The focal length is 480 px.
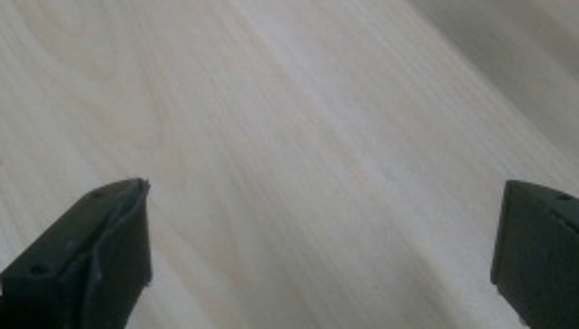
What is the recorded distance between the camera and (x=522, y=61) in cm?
15.1

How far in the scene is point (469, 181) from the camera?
0.453ft

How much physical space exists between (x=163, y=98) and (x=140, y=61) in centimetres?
1.7

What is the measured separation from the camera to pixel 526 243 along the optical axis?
88mm

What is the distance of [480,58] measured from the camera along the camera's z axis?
152mm

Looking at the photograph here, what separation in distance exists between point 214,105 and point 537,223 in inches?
3.81

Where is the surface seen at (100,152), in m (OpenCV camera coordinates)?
(-0.057, -0.004, 0.145)

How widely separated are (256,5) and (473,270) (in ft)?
0.350

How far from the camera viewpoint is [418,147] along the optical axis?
5.59 inches

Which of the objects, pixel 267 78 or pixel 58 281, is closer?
pixel 58 281

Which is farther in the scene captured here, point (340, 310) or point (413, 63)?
point (413, 63)

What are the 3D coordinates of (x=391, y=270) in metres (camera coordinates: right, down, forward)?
(0.027, 0.028, 0.130)

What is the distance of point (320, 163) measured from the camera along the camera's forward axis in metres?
0.141

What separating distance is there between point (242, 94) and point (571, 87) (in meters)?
0.100

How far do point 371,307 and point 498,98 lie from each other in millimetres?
73

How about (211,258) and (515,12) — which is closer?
(211,258)

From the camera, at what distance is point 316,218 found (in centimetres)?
13.5

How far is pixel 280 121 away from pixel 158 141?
0.123 feet

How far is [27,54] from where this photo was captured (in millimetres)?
159

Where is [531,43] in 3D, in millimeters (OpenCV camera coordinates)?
(76, -38, 154)

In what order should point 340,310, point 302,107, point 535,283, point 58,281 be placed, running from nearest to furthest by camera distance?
point 58,281 → point 535,283 → point 340,310 → point 302,107

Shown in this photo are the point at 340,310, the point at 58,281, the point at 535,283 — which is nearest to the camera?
the point at 58,281

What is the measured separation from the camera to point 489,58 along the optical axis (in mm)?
152
